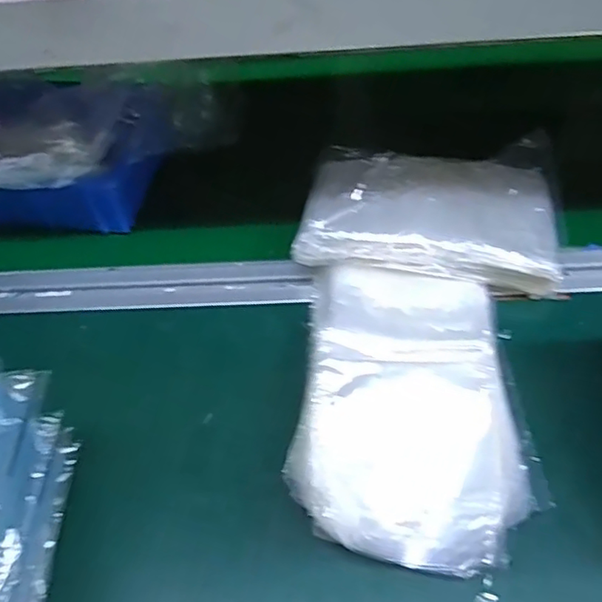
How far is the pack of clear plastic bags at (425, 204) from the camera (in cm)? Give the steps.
Edge pixels: (293, 240), (558, 223)
Real span ≈ 20.4 cm
Apparent span = √((558 − 293)² + (240 − 223)²) = 266 px
Focal length ≈ 590 px
Depth = focal length × real span ÷ apparent span = 590 × 20.4 ÷ 266 = 45.2 cm
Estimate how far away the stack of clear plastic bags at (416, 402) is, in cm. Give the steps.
Edge pixels: (418, 274), (418, 570)
Real span ≈ 18.5 cm
Apparent span = 570 − 274 = 296 px
Depth = focal length × real span ÷ apparent span = 590 × 18.5 ÷ 296 = 36.9 cm
